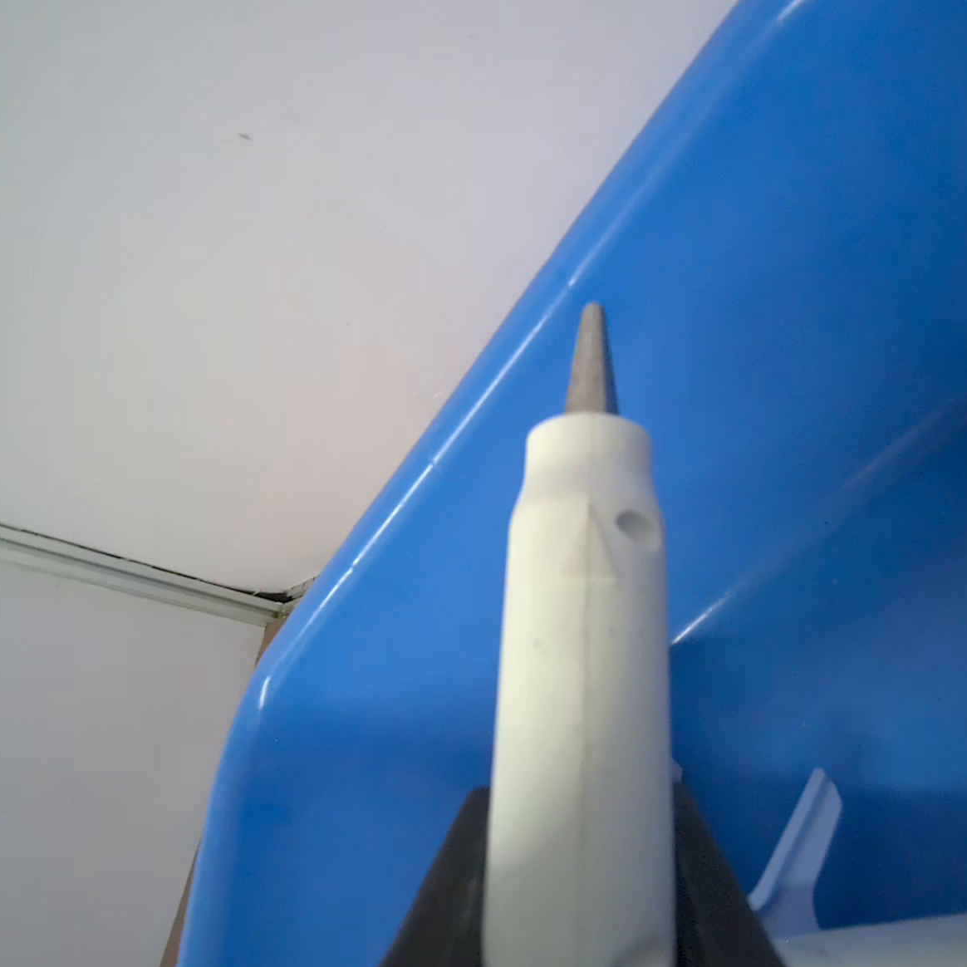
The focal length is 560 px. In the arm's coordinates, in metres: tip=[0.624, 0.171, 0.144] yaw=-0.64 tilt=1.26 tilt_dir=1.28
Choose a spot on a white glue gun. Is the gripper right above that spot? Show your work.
White glue gun: at (578, 656)
Where the gripper would land: (849, 875)
Error right in the image ≈ 0.032 m, after correcting for the viewing angle (in raw pixels, the point is left of the landing spot)
Error up in the image ≈ 0.010 m
Image right, in the arm's axes = (cos(yaw), sin(yaw)) = (cos(-0.64), sin(-0.64)) = (0.802, -0.597)
Image up, in the arm's axes = (-sin(yaw), cos(yaw)) = (0.597, 0.802)
Move = error right * image right + error up * image up = 0.032 * (0.802, -0.597) + 0.010 * (0.597, 0.802) = (0.032, -0.011) m
Goal = tip + move = (0.624, 0.171) + (0.032, -0.011) = (0.656, 0.160) m
Distance to move = sqrt(0.032^2 + (-0.011)^2) = 0.034 m
Lined up (within 0.02 m)? 0.034 >= 0.02, so no
